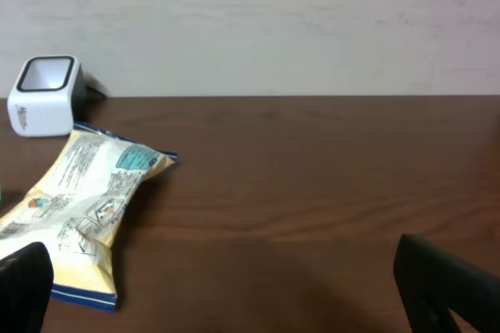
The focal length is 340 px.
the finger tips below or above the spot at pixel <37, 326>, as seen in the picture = above
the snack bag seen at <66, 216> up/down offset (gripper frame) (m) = 0.101 down
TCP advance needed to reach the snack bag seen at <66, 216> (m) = 0.164
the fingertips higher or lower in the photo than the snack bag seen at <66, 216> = lower
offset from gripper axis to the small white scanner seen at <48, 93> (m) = 0.236 left; 0.053 down
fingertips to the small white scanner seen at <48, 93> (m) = 0.450
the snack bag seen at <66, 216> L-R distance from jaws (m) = 0.129 left
